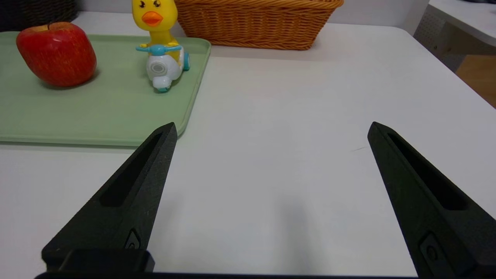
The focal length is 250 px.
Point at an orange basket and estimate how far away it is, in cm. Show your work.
Pixel: (255, 23)
Endpoints: (180, 25), (324, 25)
Apparent size = 324 - 180 = 144 px
Real size ~ 24.1 cm
Depth = focal length * real size / apparent size = 250 * 24.1 / 144 = 41.8 cm
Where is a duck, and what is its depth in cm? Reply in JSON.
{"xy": [160, 50], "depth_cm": 30.6}
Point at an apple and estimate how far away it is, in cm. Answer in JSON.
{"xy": [56, 52], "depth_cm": 29.7}
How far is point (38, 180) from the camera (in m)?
0.23
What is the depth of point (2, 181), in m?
0.22
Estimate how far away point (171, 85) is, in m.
0.34
